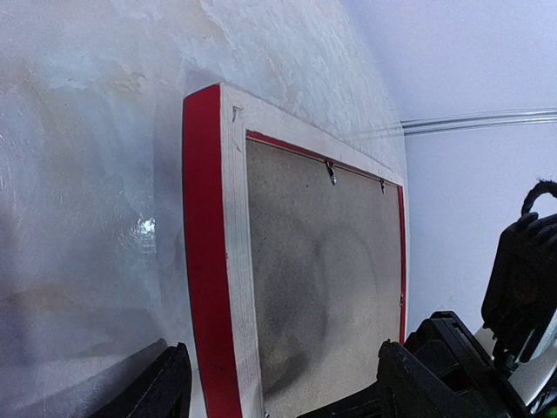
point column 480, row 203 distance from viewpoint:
63.4 cm
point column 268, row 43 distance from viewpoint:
17.3 cm
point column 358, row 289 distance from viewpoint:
24.0 cm
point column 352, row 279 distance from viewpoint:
23.2 cm
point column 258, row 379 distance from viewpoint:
11.4 cm
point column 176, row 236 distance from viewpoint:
10.8 cm
